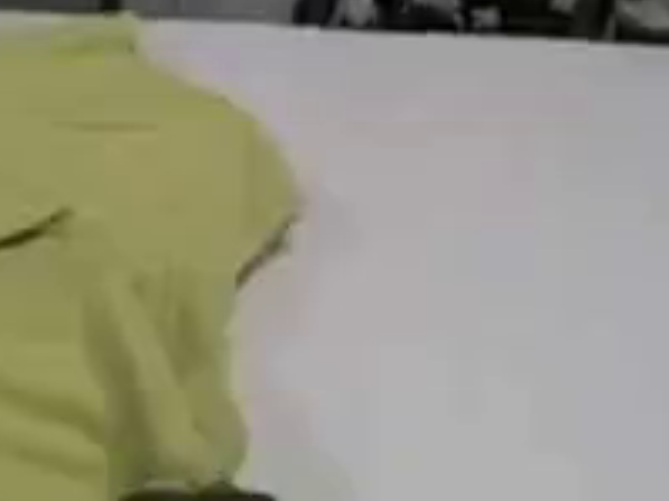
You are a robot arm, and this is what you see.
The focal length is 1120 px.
- Depth-wise, which is further back, pixel (x=136, y=62) or pixel (x=173, y=300)?
[A] pixel (x=136, y=62)
[B] pixel (x=173, y=300)
- A
- Depth-wise, which is further back, pixel (x=196, y=11) or pixel (x=216, y=99)?
[A] pixel (x=196, y=11)
[B] pixel (x=216, y=99)
- A
- Depth-wise, which is further back, pixel (x=566, y=1) or pixel (x=257, y=8)?
[A] pixel (x=566, y=1)
[B] pixel (x=257, y=8)
- B
- camera to pixel (x=351, y=68) distance pls
[A] 27.6 cm
[B] 14.8 cm
[C] 51.7 cm
- C
- Compute the norm of the vector from pixel (x=566, y=1) to pixel (x=216, y=99).
[A] 79.3 cm
[B] 158.1 cm
- A
